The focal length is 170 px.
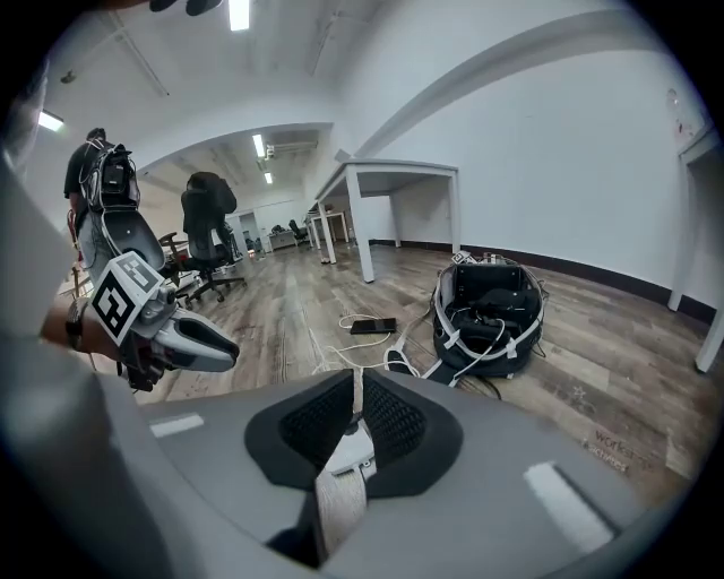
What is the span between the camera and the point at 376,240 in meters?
2.84

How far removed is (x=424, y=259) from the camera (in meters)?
1.43

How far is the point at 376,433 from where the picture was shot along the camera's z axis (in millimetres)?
84

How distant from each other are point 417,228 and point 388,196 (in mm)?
692

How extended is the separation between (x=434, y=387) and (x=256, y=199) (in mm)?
6994

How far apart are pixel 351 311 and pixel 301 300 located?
409 mm

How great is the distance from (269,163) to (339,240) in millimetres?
3459

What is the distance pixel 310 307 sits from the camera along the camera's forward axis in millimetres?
903

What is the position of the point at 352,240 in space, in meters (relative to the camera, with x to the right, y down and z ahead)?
(-0.190, -1.004, 3.580)

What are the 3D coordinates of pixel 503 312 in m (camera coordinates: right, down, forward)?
(0.393, 0.071, 0.387)

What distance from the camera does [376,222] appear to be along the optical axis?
2644 millimetres

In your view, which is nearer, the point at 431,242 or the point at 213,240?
the point at 213,240

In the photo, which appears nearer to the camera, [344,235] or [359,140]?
[359,140]

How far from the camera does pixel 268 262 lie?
314.9 centimetres

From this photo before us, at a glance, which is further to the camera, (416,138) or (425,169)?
(416,138)

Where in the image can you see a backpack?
[97, 169]

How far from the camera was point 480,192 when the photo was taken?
3.479 ft

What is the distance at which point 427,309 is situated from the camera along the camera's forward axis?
2.236 feet
